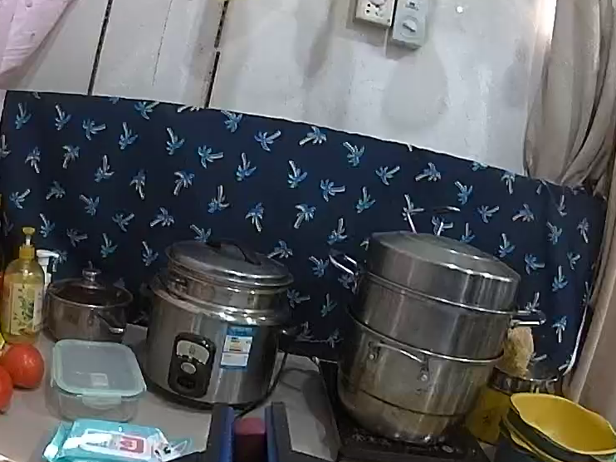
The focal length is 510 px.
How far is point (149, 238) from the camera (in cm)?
111.8
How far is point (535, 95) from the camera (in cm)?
111.1
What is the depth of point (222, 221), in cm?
108.8
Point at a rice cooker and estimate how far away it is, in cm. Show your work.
Location: (217, 296)
Edges: (150, 315), (283, 331)
Size in pixels = √((283 - 150)² + (331 - 315)²) = 134 px
Physical size ≈ 23.1 cm
Distance from the camera = focal length · physical size / size in pixels = 510 · 23.1 / 134 = 87.9 cm
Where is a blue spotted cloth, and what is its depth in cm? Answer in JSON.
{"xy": [111, 179], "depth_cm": 108.1}
